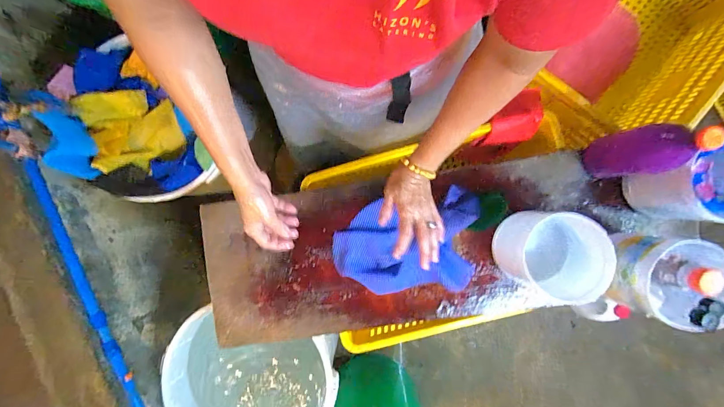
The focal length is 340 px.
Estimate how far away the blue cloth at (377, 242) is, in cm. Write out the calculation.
Edges: (334, 265), (474, 266)
Real size ≈ 29.4 cm
Size in the image = √((474 - 334)² + (266 - 265)²) = 140 px
Depth = focal length × real size / size in the image = 340 × 29.4 / 140 = 71.4 cm
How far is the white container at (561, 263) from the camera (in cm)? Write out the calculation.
Edges: (492, 256), (616, 256)
Real size ≈ 23.6 cm
Size in the image = 616 - 492 = 124 px
Depth = focal length × real size / size in the image = 340 × 23.6 / 124 = 64.7 cm
